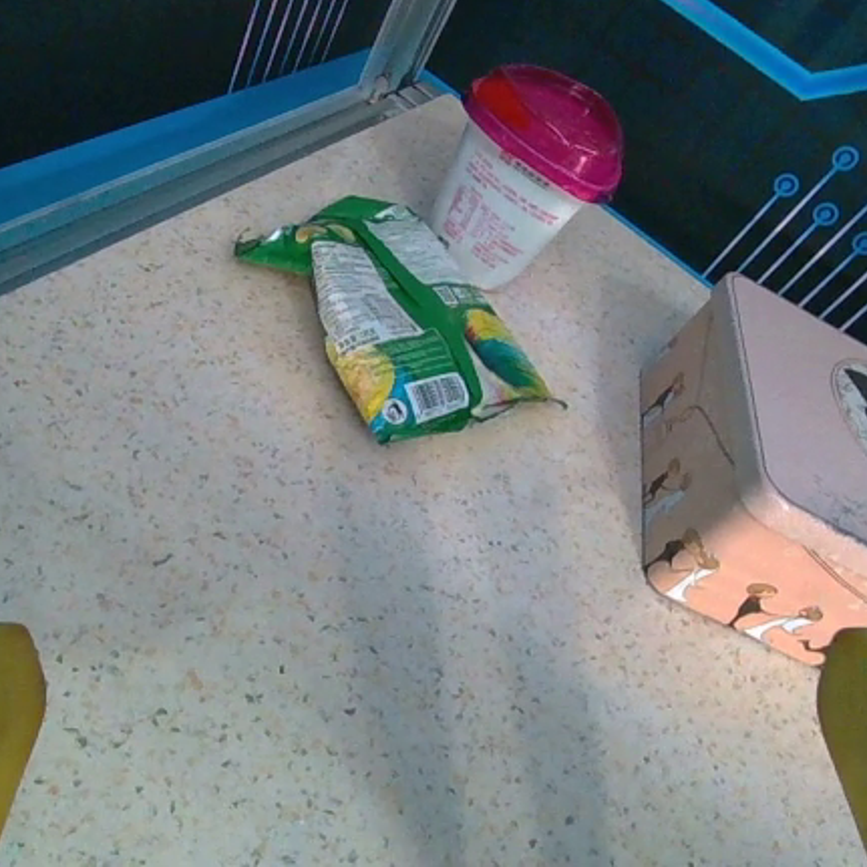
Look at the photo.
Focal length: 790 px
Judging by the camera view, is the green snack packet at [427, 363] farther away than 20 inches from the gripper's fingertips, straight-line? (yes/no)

No.

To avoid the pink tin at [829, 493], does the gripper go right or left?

Left.

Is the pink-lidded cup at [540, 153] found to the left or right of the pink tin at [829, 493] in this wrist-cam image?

Left.

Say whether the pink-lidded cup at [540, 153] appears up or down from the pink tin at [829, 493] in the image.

Up.

